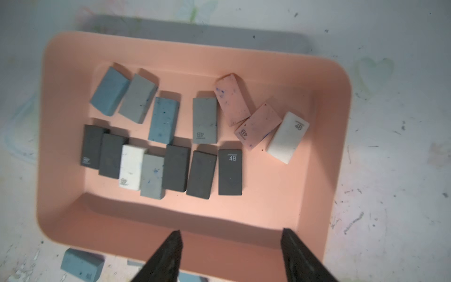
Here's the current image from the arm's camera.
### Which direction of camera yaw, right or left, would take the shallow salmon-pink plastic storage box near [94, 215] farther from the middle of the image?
right

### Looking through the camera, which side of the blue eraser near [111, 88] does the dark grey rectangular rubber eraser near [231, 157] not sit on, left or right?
left

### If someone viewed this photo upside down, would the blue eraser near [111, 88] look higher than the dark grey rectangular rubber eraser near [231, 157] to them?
no

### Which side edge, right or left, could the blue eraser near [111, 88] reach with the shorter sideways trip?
left

